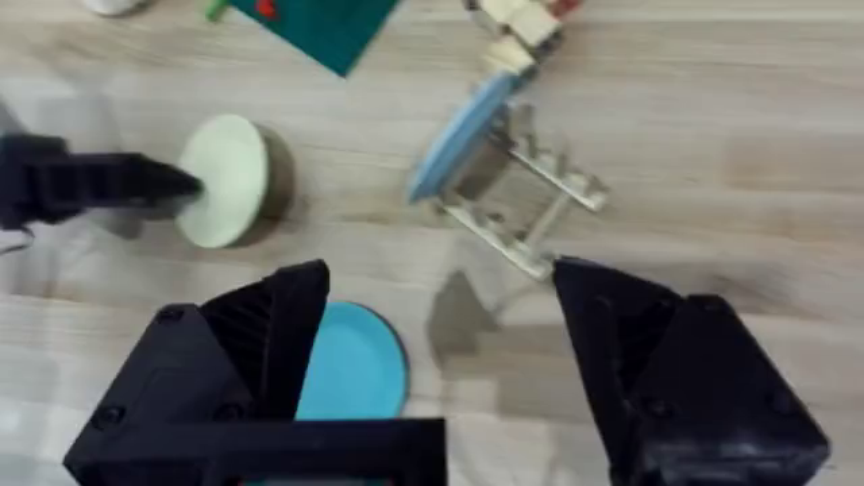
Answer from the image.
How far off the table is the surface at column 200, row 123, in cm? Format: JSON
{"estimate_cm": 0}
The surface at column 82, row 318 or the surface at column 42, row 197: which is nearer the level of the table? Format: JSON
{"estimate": "surface at column 82, row 318"}
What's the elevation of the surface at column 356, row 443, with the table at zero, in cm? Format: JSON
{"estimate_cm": 31}
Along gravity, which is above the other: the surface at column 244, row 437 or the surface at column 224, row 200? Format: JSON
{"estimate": "surface at column 244, row 437"}
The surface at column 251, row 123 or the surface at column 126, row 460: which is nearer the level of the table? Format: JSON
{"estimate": "surface at column 251, row 123"}
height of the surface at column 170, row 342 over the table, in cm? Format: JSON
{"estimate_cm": 29}
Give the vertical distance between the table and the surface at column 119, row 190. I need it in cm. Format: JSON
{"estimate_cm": 8}
